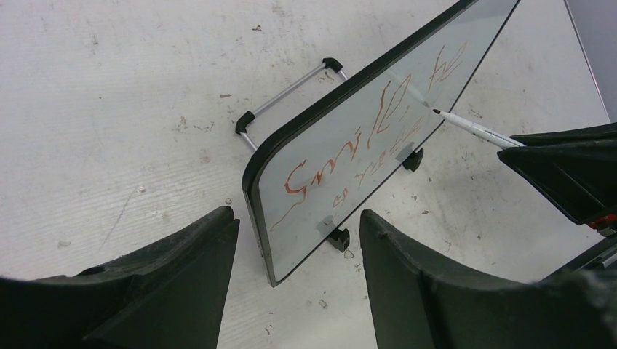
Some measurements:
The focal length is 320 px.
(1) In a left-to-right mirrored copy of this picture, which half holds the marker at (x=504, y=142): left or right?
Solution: left
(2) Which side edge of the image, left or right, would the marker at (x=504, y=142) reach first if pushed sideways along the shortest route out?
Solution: right
